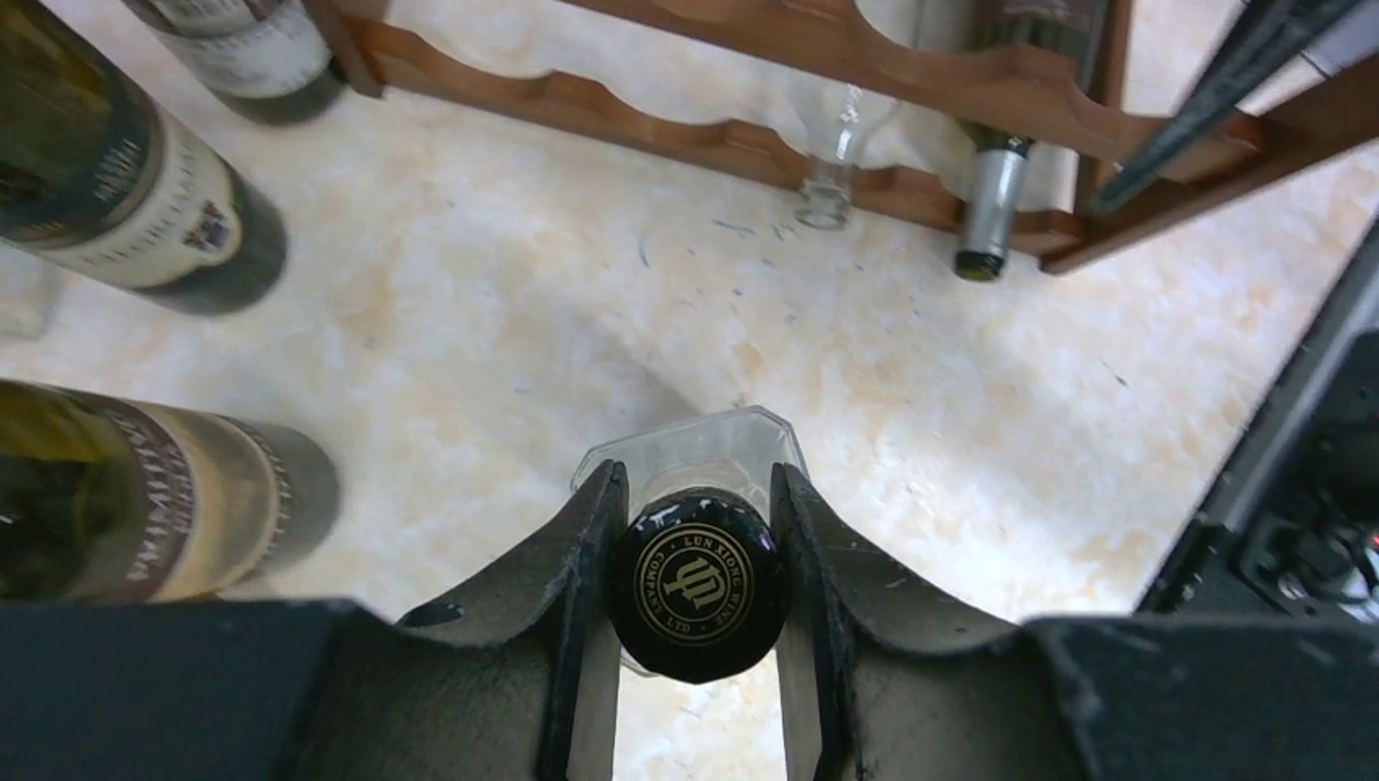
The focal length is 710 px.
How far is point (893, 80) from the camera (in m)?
0.293
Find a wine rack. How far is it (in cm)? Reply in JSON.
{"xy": [1002, 88], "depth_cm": 28.6}
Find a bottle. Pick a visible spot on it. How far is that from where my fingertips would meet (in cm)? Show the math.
Where the fingertips would meet: at (701, 482), depth ≈ 14.9 cm
Bottle: at (127, 204), depth ≈ 24.6 cm
Ahead = object depth - fingertip depth = 24.6 - 14.9 = 9.7 cm
Right of the fingertips ≈ -20.3 cm
Down from the fingertips ≈ -8.5 cm
Total distance = √(ahead² + right² + down²) = √(9.7² + (-20.3)² + (-8.5)²) = 24.1 cm
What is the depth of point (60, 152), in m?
0.216
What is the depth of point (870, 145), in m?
0.420
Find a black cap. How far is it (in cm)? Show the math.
Location: (696, 576)
Edges: (698, 488), (698, 682)
Span in pixels = 682 - 488 = 194 px
Real span ≈ 3.2 cm
Distance from the camera = focal length × real span / span in pixels = 710 × 3.2 / 194 = 11.7 cm
